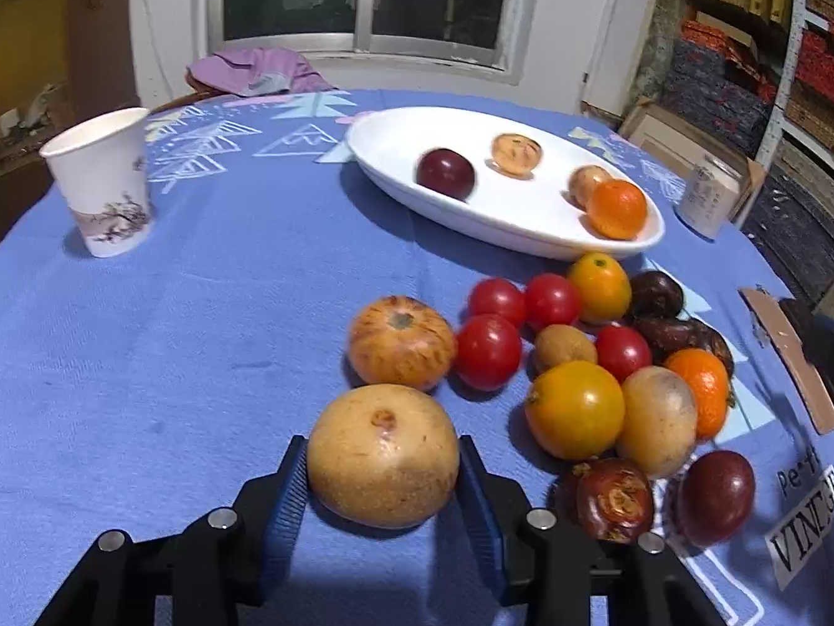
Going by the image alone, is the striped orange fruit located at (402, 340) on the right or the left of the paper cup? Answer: Right
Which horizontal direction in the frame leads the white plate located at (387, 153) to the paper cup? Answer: Left
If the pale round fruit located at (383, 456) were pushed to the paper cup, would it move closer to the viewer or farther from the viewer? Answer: Farther
